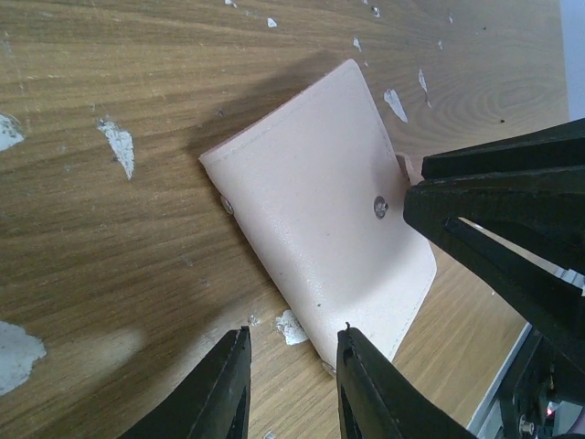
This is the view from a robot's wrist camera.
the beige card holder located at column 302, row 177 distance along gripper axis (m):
0.038
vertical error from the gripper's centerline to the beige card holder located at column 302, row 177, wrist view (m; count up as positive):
+0.036
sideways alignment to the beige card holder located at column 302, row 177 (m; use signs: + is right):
+0.003
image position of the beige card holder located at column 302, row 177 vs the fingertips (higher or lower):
higher
